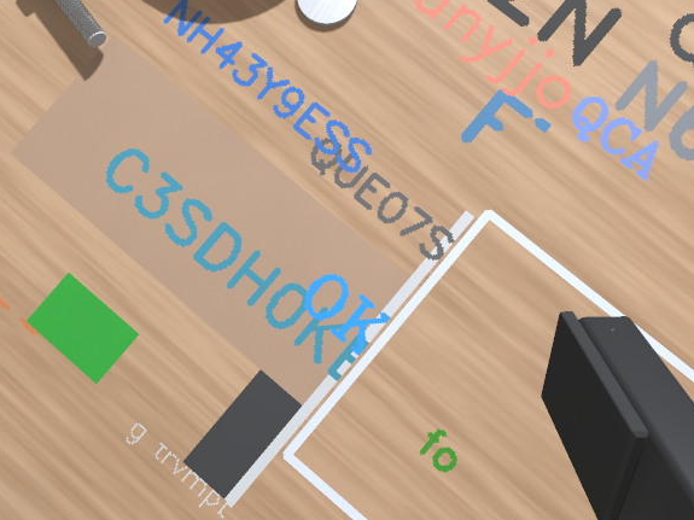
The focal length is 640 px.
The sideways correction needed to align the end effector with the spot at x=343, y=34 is 2 cm right.
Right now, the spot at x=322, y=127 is 16 cm from the gripper tips.
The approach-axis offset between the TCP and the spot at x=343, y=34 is 19 cm.
